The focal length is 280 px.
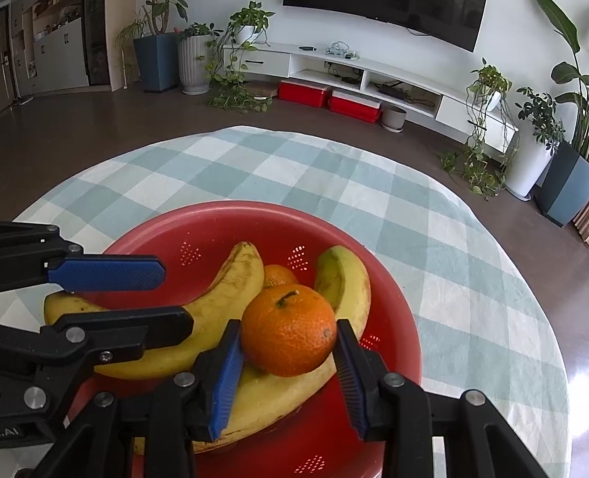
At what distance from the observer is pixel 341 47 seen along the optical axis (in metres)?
1.62

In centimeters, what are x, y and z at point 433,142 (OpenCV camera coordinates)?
(99.0, -70.2, 175.0)

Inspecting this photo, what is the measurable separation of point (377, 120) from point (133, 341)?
6.702 ft

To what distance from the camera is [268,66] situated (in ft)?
5.39

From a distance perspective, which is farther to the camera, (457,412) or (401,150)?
(401,150)

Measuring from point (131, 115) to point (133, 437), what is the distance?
2.19m

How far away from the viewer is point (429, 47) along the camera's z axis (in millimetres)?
1417

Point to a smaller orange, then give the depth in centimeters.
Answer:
(280, 276), 18.4 centimeters

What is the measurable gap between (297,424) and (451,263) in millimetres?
218

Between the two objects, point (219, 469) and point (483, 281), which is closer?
point (219, 469)

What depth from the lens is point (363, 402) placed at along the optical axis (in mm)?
68

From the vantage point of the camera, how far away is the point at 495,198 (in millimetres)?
1380

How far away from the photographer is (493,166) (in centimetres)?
154.4

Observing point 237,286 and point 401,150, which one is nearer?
point 237,286

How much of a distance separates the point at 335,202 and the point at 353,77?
6.151ft

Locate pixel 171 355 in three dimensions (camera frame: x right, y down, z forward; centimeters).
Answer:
(-5.5, 5.2, 11.0)

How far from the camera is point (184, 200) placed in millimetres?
277

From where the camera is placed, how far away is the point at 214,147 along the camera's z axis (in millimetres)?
358
